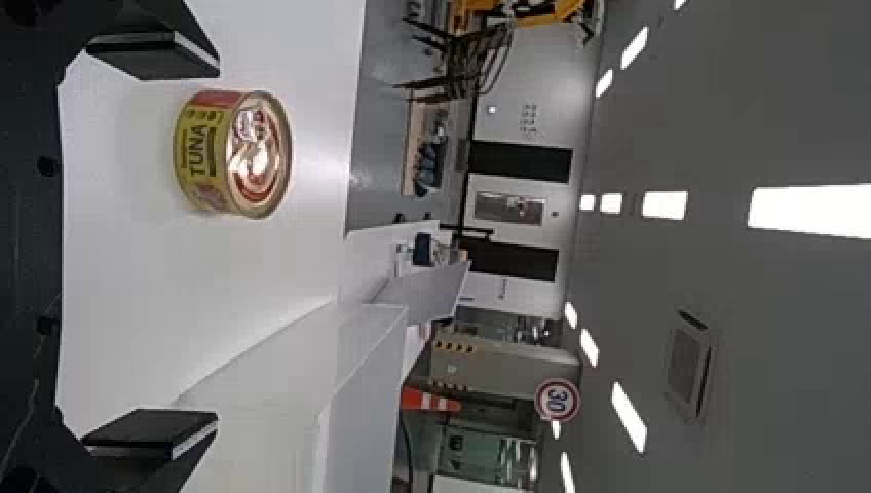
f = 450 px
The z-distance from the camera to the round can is 9.7 inches.
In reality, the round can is 2.9 inches wide.
